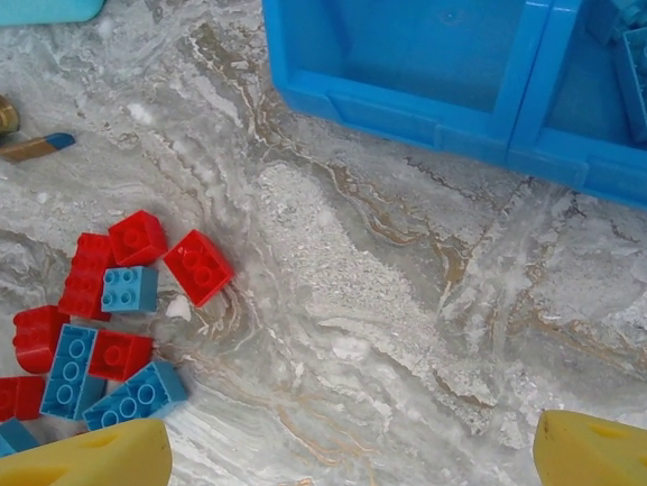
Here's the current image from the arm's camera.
Query: Which half of the photo should I crop off to remove the red lego at pixel [196, 264], right or left?
Result: left
Query: Someone sees this photo directly on a screen. Which half, right or left, should they look at to find the longer blue lego at pixel [151, 392]?
Result: left
Query: To slide the longer blue lego at pixel [151, 392] toward the centre of the photo, which side of it should I push, left or right?
Result: left
Query: Which half of the photo could be discarded by mistake without losing the red lego at pixel [196, 264], right or left?
Result: right
